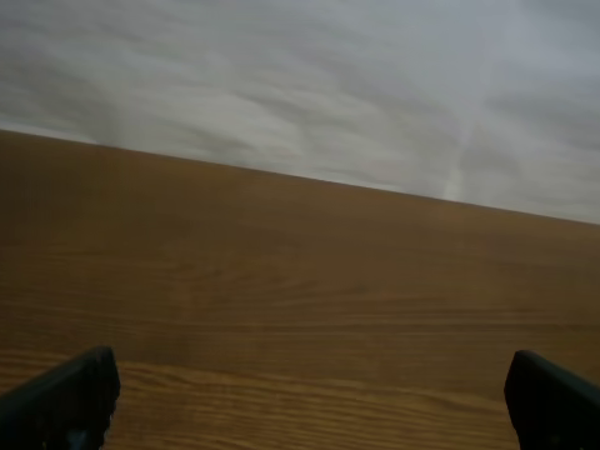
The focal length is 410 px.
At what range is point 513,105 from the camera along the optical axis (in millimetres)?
590

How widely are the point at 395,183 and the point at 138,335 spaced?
18.28 inches

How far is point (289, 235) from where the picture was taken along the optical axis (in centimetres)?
48.9

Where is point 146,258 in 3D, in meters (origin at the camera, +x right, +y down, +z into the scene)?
(-0.153, 0.033, 0.408)

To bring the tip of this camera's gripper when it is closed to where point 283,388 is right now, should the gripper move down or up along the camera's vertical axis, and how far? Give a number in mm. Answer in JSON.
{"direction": "down", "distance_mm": 85}

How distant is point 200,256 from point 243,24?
324 millimetres

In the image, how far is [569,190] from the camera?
0.658 m

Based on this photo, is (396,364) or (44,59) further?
(44,59)

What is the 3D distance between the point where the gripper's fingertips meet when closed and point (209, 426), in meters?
0.204

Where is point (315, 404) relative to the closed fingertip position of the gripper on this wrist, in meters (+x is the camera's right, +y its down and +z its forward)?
(0.009, 0.094, 0.196)

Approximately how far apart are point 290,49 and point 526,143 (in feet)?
1.270

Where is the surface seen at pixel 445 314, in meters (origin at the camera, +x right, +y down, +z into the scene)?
(0.147, 0.090, 0.406)

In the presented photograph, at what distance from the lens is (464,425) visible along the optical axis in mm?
296

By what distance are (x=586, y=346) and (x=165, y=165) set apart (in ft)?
1.868

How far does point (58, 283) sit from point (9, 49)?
0.401 metres

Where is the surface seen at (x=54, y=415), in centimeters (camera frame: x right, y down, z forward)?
(-4.8, 3.7, 7.9)

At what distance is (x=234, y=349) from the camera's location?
324mm

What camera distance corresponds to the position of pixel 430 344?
1.199ft

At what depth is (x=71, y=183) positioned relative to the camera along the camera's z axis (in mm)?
512

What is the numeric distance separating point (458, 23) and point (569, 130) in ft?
0.811

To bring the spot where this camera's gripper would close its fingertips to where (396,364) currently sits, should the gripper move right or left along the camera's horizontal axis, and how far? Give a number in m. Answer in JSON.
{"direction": "right", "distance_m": 0.079}

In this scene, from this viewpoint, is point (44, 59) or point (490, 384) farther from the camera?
point (44, 59)

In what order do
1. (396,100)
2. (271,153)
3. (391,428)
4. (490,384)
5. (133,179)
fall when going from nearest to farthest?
(391,428) < (490,384) < (133,179) < (396,100) < (271,153)

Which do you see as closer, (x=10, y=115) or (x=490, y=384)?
(x=490, y=384)

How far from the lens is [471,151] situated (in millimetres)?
627

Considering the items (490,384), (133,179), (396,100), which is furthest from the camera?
(396,100)

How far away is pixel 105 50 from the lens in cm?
55.8
